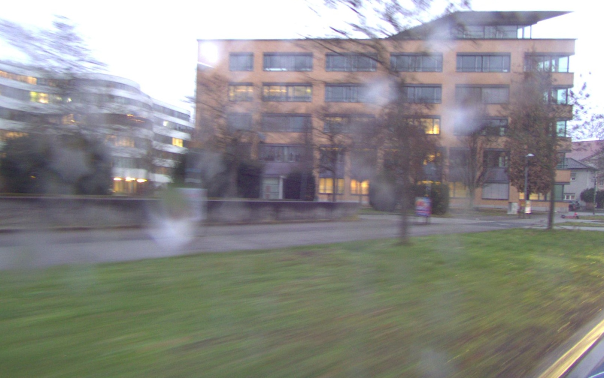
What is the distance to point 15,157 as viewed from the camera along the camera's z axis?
14652mm

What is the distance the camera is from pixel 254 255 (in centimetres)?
720

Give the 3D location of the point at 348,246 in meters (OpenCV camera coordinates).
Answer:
(1.09, 1.30, 8.68)

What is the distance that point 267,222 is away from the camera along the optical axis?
46.5 ft

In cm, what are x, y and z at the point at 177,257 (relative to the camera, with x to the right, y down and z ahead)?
(-231, 121, 680)

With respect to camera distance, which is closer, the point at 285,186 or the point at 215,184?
the point at 215,184

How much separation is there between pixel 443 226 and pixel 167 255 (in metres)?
12.9

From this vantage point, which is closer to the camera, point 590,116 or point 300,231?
point 300,231

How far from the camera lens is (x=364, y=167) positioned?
105 ft

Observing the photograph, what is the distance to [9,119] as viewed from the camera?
46.0 feet

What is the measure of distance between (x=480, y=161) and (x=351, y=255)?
106 ft

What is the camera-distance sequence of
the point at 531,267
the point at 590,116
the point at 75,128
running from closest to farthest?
the point at 531,267 → the point at 75,128 → the point at 590,116

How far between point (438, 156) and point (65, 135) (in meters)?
24.5

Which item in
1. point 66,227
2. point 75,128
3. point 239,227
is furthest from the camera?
point 75,128

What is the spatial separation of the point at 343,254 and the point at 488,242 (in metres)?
5.51

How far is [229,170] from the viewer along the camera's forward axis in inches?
837

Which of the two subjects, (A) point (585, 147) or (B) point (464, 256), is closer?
(B) point (464, 256)

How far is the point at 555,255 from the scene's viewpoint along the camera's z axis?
898 centimetres

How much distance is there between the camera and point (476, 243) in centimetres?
1049

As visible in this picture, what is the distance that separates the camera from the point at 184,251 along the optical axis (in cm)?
752

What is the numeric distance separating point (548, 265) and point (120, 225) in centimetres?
1086

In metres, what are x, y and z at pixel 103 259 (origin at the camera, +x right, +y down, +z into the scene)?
(-3.33, 1.14, 6.15)

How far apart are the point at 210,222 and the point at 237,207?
3.81 feet
